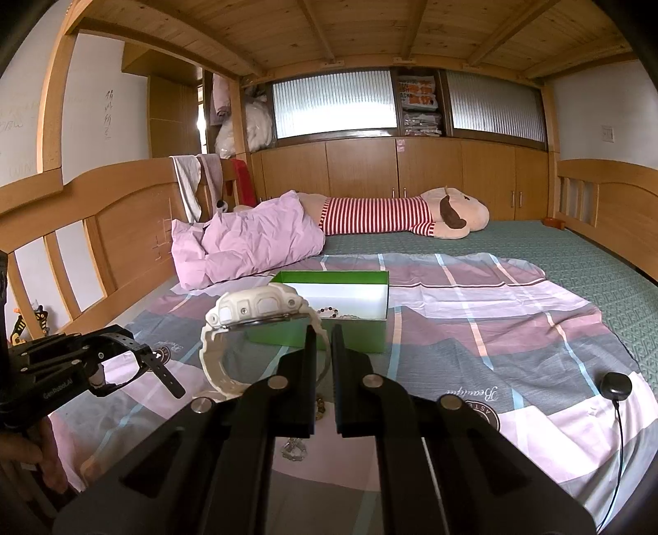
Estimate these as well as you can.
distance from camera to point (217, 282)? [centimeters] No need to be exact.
roughly 77 centimeters
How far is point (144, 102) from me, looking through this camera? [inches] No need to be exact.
roughly 59 inches
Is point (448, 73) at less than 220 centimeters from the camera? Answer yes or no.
yes
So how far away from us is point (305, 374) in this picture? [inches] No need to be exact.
roughly 3 inches
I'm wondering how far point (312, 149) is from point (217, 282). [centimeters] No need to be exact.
roughly 92 centimeters
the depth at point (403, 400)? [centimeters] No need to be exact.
roughly 6 centimeters
